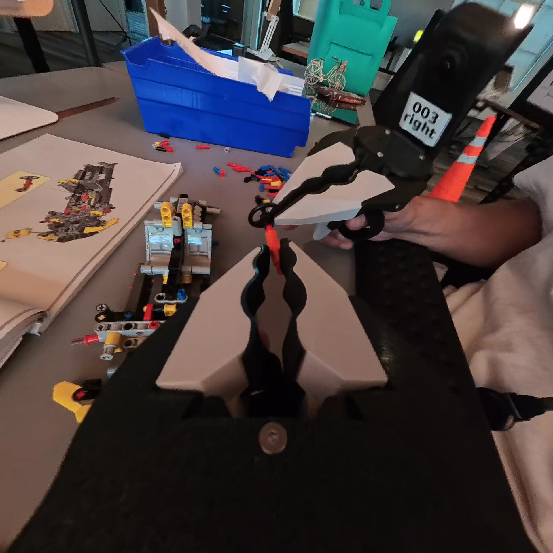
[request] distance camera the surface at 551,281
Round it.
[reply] 22 centimeters
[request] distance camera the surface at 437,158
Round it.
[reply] 307 centimeters
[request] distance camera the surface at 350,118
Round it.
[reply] 75 centimeters
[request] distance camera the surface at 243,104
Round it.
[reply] 38 centimeters
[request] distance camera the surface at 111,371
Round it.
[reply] 14 centimeters
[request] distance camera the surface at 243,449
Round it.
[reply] 5 centimeters
